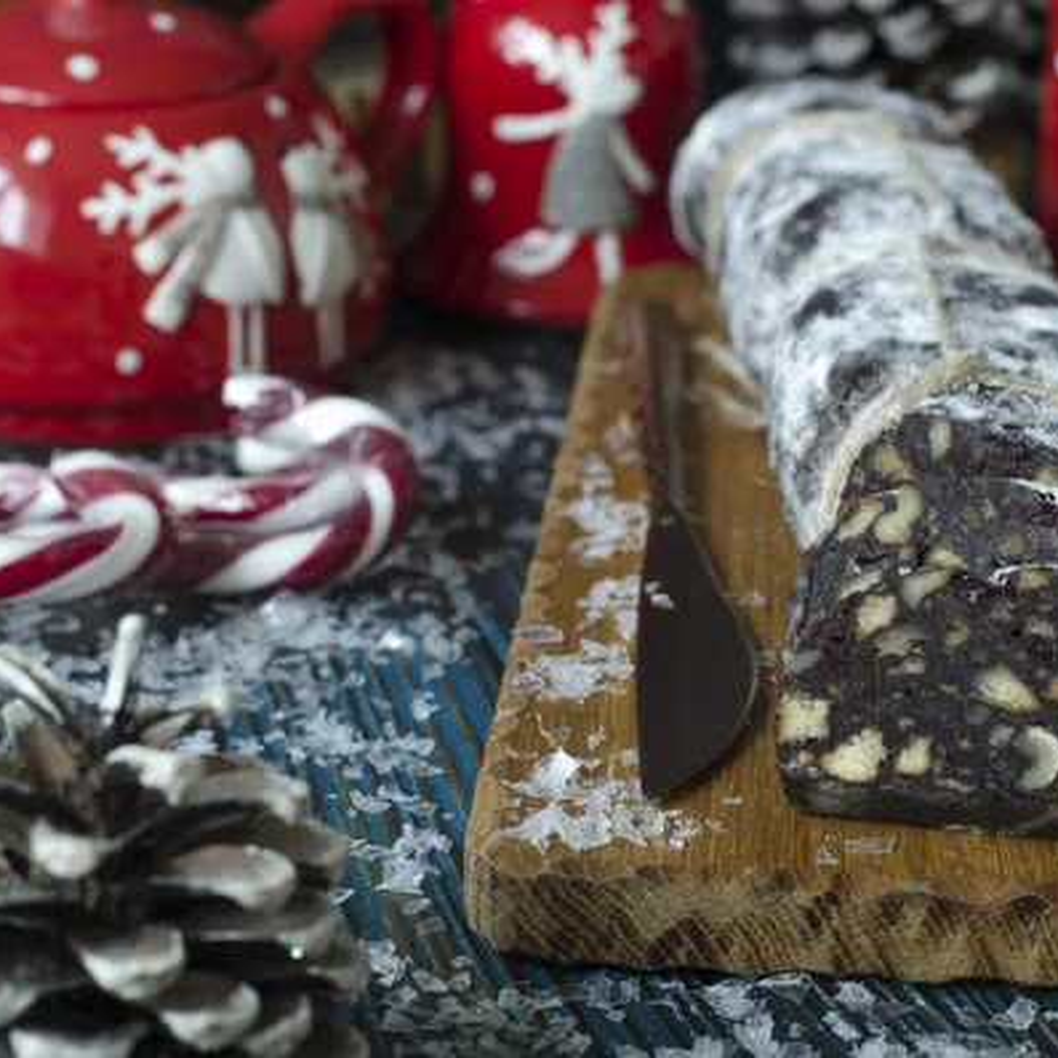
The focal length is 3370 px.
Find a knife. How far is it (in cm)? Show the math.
Position in the image: (680, 587)
Edges: (654, 305), (691, 779)
Apparent size = sqrt((691 - 654)**2 + (779 - 305)**2) = 475 px
Physical size ~ 8.4 cm
Depth = focal length * physical size / apparent size = 3370 * 8.4 / 475 = 59.6 cm
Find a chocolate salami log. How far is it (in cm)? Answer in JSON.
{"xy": [955, 489], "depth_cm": 54.0}
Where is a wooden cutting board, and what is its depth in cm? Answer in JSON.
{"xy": [923, 886], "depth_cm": 52.6}
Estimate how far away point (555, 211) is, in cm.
75.7
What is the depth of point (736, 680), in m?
0.582
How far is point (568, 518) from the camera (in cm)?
64.5
